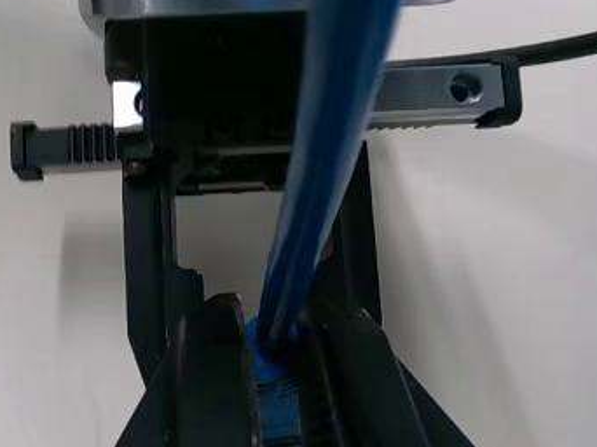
<question>Of the spot at pixel (170, 316) and the spot at pixel (276, 327), which one is farther from the camera?
Options: the spot at pixel (170, 316) | the spot at pixel (276, 327)</question>
<answer>the spot at pixel (170, 316)</answer>
<question>Depth to the spot at pixel (44, 144), please.
Options: 5.9 in | 8.9 in</question>
<answer>5.9 in</answer>
<question>What is the true 3D distance from the spot at pixel (276, 327) to the spot at pixel (521, 294)?
Options: 2.6 in | 5.1 in | 1.4 in | 9.9 in</question>
<answer>5.1 in</answer>
<question>Work out how far the spot at pixel (521, 294) is from the camera's viewpoint.
Options: 11.8 in | 7.9 in | 17.6 in</question>
<answer>7.9 in</answer>
